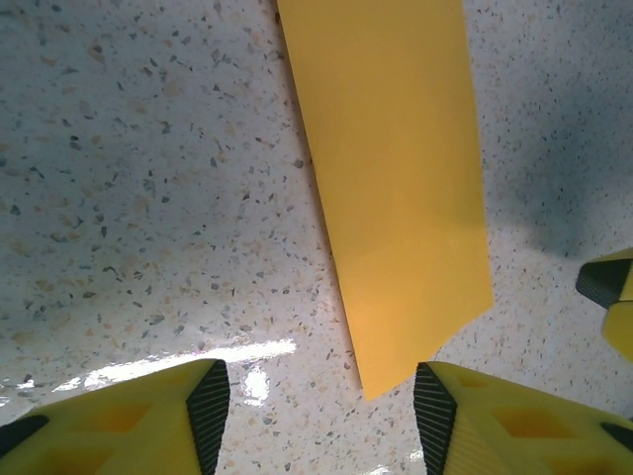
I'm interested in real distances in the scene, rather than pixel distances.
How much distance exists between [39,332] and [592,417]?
0.423 feet

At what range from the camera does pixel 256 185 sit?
0.432 ft

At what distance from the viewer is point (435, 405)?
0.078 meters

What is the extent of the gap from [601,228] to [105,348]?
309 mm

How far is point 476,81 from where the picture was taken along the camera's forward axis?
18.1 centimetres

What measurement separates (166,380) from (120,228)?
5.4 centimetres

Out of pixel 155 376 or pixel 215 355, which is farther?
pixel 215 355

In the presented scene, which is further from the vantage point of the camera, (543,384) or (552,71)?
(543,384)

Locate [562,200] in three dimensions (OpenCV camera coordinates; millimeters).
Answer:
(152, -23, 236)

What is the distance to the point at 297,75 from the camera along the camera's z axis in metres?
0.134

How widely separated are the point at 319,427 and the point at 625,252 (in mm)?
171

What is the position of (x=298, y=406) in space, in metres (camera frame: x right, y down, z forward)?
(-0.007, 0.068, 0.153)

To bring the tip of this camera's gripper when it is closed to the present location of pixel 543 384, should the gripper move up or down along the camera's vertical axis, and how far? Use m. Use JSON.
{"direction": "down", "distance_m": 0.065}

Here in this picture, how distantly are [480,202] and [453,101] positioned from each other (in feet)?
0.173

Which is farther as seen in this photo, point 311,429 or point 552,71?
point 552,71

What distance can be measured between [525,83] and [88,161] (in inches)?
8.16

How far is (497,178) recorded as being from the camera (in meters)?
0.199

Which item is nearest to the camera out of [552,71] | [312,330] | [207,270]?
[207,270]

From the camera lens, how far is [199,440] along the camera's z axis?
0.243ft

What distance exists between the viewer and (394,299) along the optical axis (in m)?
0.172

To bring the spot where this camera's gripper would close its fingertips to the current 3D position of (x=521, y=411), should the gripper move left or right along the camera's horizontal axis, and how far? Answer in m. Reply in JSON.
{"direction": "right", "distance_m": 0.036}

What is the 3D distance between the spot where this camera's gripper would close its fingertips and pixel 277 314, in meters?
0.052

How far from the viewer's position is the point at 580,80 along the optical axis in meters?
0.228

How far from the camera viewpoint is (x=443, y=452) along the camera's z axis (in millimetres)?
74

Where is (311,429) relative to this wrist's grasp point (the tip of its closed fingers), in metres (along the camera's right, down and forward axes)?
(-0.004, 0.046, 0.065)

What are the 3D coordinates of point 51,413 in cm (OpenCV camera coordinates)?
(-4.5, 3.0, 6.4)

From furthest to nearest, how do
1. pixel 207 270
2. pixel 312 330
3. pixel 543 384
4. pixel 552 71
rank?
1. pixel 543 384
2. pixel 552 71
3. pixel 312 330
4. pixel 207 270
